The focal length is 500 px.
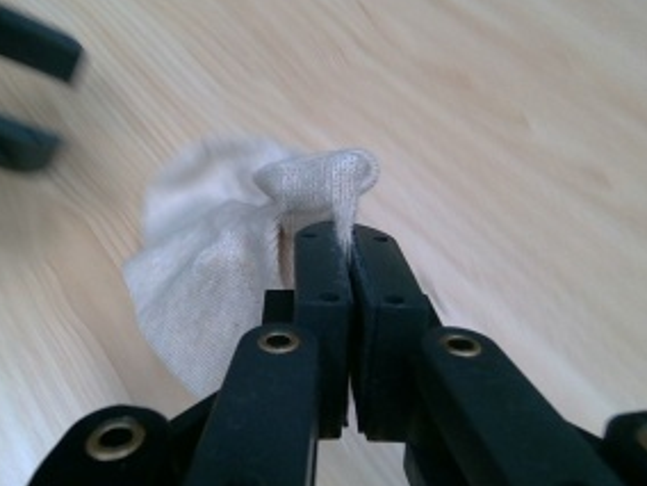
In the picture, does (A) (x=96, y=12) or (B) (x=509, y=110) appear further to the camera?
(A) (x=96, y=12)

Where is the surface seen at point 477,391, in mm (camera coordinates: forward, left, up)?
(64, -19, -19)

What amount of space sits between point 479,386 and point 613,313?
0.571ft

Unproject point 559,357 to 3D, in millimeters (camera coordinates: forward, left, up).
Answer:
(195, -91, -44)

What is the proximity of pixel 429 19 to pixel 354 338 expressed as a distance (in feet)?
0.927

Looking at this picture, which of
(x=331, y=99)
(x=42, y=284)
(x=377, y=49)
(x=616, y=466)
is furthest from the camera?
(x=377, y=49)

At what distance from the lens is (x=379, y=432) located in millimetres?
81

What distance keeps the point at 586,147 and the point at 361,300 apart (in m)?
0.225

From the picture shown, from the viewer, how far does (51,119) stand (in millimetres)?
247

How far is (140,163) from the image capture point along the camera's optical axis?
0.235 m

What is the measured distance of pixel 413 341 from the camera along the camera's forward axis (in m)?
0.078

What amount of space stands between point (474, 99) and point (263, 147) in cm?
12.1

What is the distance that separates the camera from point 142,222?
216 mm

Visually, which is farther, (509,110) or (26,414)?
(509,110)

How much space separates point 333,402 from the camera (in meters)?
0.081

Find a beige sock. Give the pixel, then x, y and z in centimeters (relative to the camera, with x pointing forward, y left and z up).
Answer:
(210, 258), at (12.8, 3.0, -0.4)

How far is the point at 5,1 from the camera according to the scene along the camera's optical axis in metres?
0.298

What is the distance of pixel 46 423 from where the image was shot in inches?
6.61
